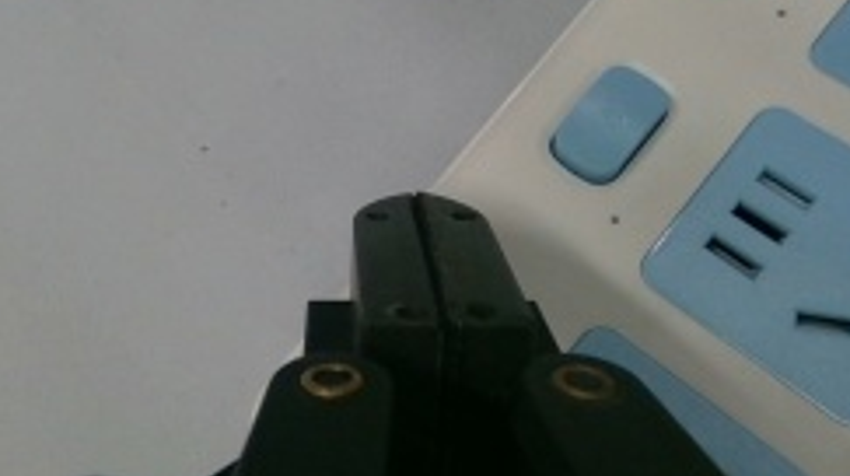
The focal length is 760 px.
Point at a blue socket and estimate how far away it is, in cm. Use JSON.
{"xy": [820, 264], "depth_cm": 10.3}
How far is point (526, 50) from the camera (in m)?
0.152
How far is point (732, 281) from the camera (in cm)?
10.5
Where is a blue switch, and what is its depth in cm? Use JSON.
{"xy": [610, 124], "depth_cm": 11.5}
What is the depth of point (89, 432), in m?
0.148
